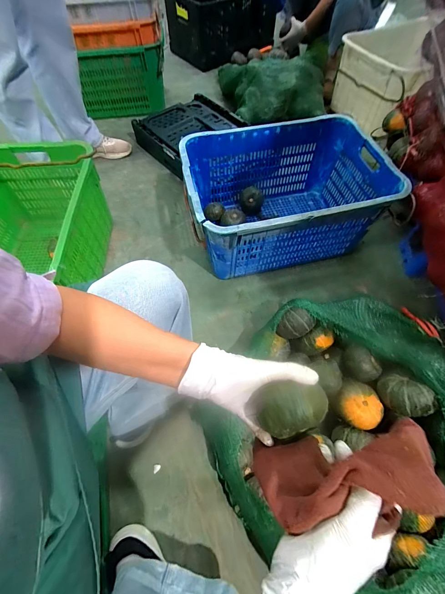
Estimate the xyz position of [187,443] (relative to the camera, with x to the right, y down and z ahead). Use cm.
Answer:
(-9.2, 38.0, 69.9)

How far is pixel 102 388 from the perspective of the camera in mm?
415

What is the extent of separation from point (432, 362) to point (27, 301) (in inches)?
28.30

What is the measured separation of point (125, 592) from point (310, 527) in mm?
432

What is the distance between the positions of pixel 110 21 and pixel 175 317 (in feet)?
4.290

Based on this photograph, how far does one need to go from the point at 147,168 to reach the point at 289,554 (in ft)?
4.421

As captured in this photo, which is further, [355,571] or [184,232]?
[184,232]

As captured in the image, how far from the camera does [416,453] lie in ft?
0.752

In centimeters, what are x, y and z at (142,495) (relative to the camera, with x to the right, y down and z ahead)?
(-19.4, 48.2, 65.4)

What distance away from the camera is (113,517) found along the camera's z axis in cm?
62.4

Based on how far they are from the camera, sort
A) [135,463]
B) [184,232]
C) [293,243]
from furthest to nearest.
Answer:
[184,232] → [293,243] → [135,463]

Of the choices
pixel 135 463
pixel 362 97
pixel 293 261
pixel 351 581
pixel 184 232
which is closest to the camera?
pixel 351 581

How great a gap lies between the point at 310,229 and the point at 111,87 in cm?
120.2

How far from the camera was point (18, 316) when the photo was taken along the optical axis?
24.9 cm

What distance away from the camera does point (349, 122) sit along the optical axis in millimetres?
861

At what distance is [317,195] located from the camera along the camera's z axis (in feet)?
3.590

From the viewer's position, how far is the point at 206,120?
49.22 inches

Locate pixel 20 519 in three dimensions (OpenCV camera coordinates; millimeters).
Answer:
(-156, 172, 209)

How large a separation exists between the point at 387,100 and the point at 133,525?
5.497 ft

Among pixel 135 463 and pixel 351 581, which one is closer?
pixel 351 581

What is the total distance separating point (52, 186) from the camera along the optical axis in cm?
95.0

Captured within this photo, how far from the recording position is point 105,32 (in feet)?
3.499
